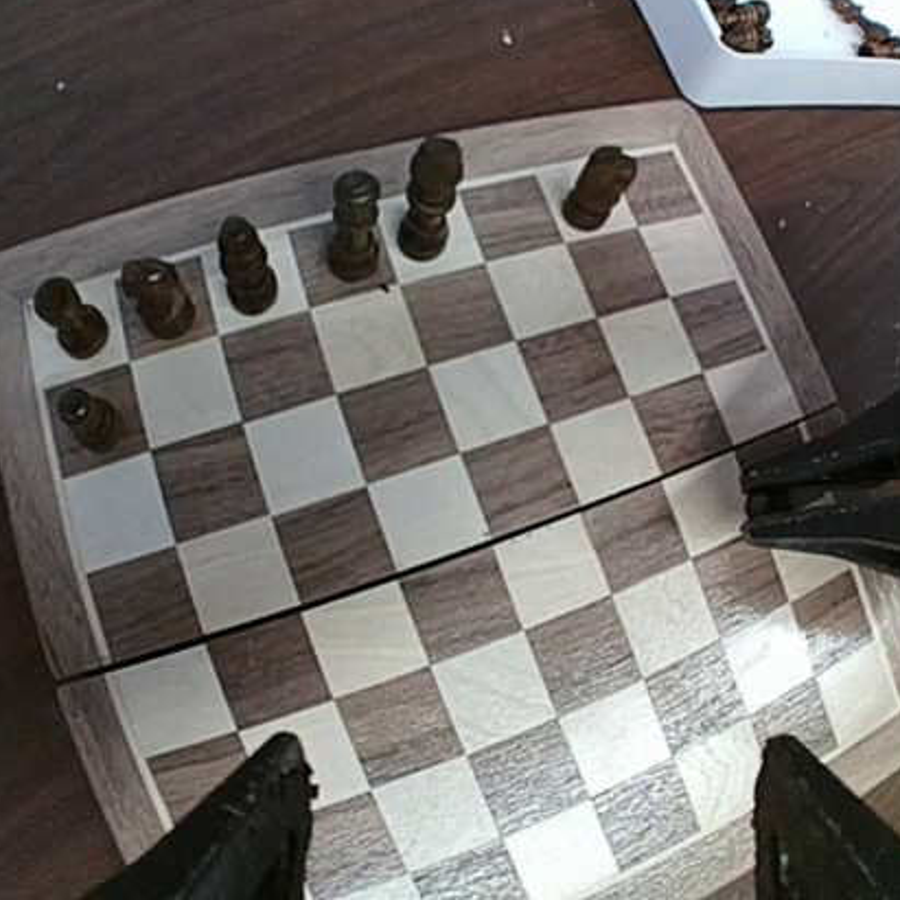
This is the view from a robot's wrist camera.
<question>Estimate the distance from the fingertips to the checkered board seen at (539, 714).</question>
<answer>About 12.7 cm.</answer>
